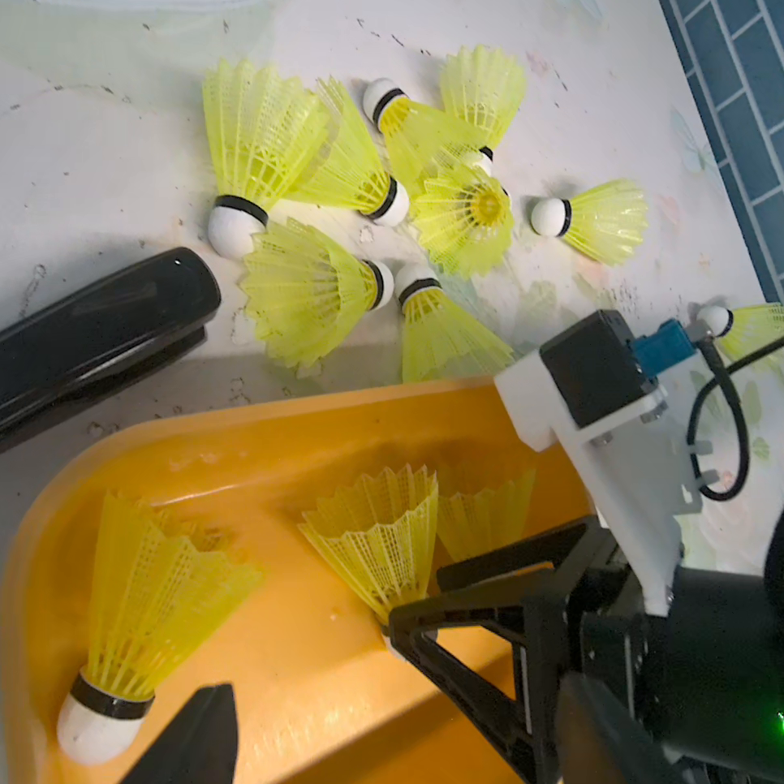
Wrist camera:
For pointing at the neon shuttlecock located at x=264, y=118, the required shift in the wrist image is up.
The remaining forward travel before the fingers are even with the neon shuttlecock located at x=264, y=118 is 0.217 m.
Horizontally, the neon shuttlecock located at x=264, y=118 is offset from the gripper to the left.
